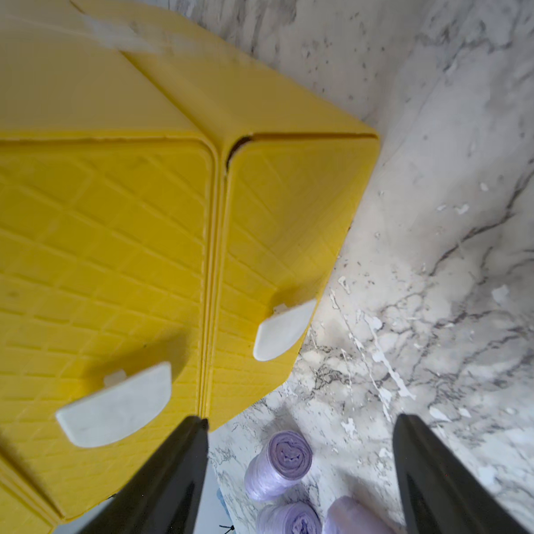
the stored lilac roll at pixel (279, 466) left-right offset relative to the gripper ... 11 mm to the left
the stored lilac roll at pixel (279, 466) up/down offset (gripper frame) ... 145 mm down
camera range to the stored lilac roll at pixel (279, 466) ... 231 mm
